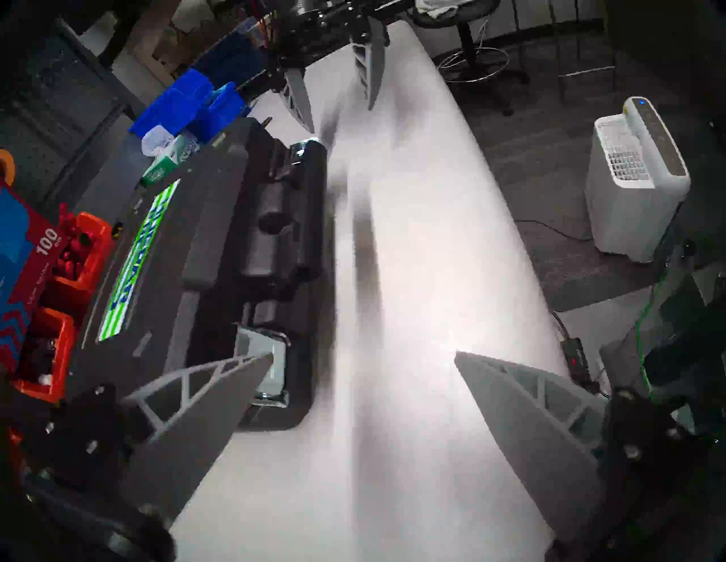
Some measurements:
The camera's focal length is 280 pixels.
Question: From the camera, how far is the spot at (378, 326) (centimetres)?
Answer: About 20.3 cm.

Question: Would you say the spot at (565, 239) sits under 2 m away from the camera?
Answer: Yes.

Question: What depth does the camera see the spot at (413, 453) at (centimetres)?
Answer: About 15.5 cm.

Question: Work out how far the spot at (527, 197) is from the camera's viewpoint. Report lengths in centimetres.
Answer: About 115.1 cm.

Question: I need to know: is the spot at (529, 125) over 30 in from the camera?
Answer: Yes.

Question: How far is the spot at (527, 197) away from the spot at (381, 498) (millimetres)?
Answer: About 1334 mm.

